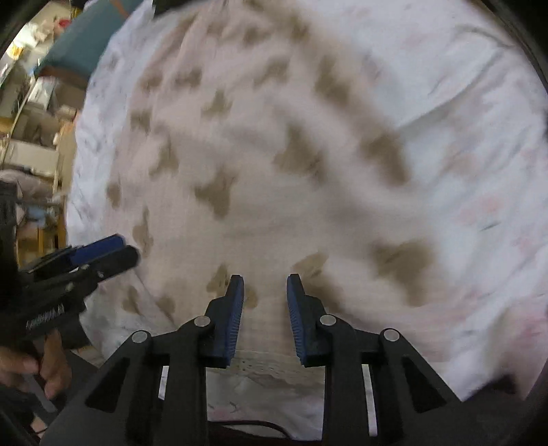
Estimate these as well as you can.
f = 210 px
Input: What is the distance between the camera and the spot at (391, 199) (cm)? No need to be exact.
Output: 12 centimeters
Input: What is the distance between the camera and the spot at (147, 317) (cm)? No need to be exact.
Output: 18 centimeters
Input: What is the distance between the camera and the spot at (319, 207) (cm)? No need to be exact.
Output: 14 centimeters
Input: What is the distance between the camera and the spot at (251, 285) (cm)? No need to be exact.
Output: 15 centimeters
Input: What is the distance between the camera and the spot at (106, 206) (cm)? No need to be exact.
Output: 22 centimeters
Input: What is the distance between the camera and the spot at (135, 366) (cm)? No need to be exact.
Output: 5 centimeters
